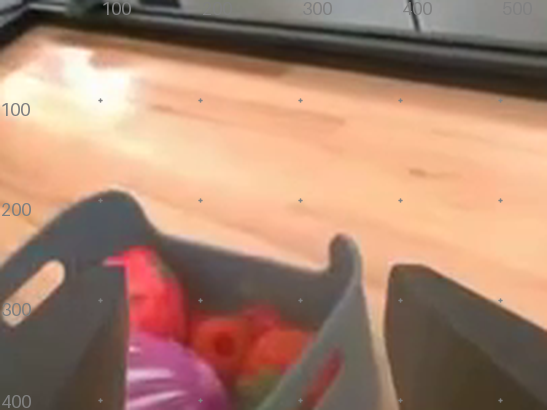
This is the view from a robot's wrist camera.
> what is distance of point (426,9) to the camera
~236.3 cm.
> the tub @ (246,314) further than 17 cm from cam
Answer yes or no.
Yes.
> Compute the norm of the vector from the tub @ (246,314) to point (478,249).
~9.9 cm.
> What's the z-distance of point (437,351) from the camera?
~9.3 cm.
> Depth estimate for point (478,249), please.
~36.0 cm.
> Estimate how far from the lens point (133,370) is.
~28.3 cm.
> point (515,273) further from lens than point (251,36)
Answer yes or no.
No.
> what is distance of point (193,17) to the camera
~63.2 cm.
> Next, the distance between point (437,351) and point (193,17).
~56.5 cm.
